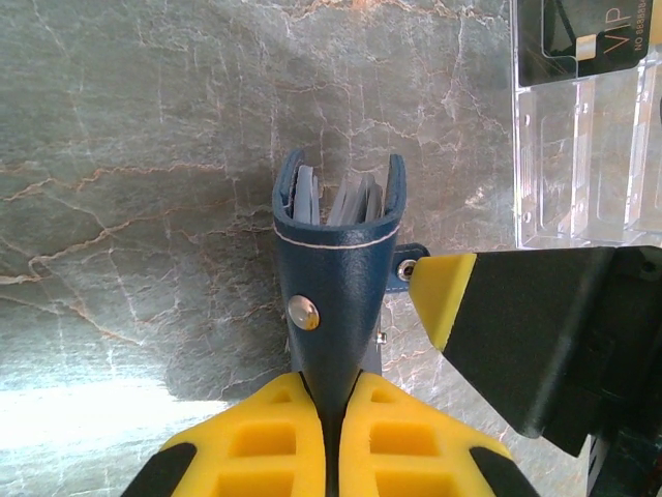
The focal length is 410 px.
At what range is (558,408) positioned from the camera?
0.387ft

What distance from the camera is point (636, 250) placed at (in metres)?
0.109

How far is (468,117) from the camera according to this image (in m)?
0.206

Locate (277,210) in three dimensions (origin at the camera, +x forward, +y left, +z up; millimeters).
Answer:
(70, 8, 7)

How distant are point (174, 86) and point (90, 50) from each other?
22 mm

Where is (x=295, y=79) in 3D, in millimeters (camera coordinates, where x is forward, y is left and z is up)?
(139, 11, 58)

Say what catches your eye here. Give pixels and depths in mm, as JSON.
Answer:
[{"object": "navy card holder", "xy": [336, 259], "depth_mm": 64}, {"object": "dark card", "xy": [574, 41], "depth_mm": 205}]

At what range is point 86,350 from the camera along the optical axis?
0.375ft

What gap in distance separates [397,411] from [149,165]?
9.3 centimetres

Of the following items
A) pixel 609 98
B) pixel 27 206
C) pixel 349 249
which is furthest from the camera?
pixel 609 98

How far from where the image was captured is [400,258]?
6.53 inches

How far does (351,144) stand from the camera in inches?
6.33

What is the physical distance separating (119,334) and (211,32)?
0.093 meters

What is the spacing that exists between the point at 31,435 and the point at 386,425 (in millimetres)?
101

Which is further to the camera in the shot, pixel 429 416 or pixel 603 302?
pixel 603 302

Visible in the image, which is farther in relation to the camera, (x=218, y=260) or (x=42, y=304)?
(x=218, y=260)

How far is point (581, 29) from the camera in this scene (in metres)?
0.202

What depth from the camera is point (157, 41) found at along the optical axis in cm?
11.0
